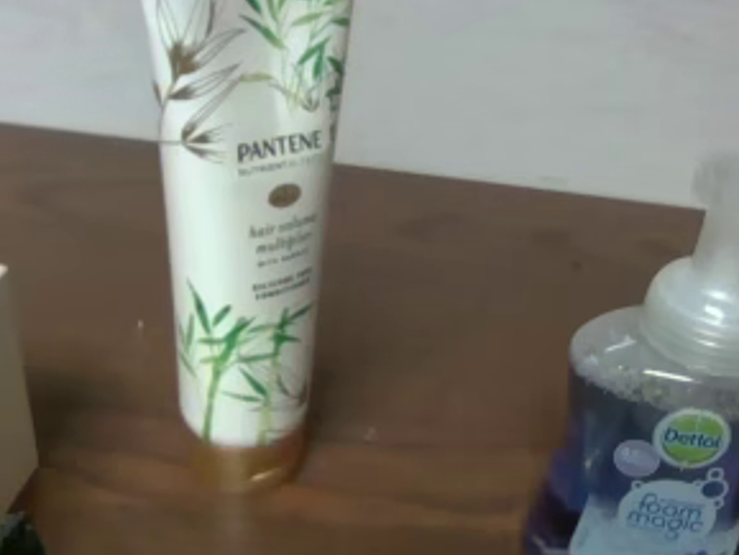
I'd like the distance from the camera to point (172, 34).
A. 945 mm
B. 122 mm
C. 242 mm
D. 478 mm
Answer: C
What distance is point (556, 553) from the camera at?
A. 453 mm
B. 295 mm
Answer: B
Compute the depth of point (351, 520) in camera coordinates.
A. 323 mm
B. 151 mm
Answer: A
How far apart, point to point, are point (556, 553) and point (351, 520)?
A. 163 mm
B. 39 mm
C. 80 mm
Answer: C
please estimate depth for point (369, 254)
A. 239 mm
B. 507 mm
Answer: B
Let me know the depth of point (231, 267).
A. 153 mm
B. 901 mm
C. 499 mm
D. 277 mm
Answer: D
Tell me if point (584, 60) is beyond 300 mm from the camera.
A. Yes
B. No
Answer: A
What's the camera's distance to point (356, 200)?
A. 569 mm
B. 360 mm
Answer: A
